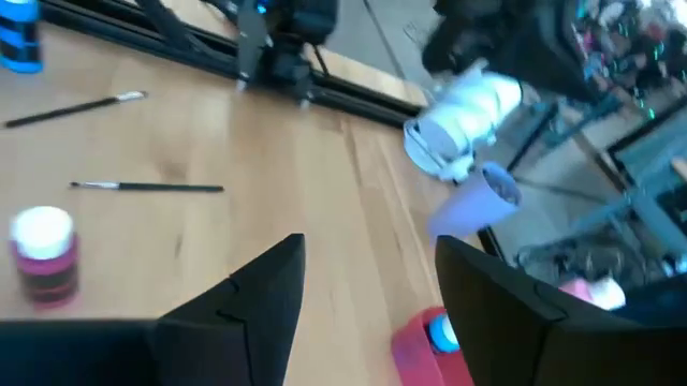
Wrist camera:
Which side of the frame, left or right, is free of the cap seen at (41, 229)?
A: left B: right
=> B
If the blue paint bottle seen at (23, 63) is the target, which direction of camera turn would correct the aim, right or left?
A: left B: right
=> A
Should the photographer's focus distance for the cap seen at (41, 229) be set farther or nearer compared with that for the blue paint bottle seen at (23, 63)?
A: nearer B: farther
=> A
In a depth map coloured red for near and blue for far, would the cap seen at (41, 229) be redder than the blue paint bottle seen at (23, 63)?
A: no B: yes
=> B
